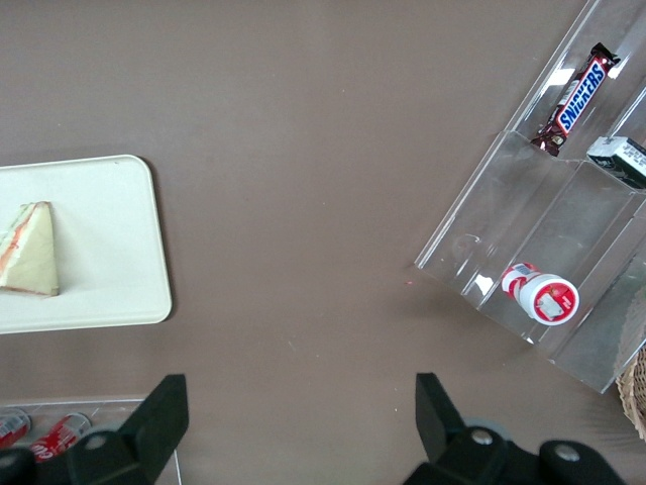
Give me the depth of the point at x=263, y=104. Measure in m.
0.567

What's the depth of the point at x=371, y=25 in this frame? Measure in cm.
54.3

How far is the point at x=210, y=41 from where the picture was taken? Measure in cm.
55.8

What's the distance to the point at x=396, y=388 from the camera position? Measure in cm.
63.1

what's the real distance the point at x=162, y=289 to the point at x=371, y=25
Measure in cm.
49.0

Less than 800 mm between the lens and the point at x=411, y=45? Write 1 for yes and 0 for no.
1

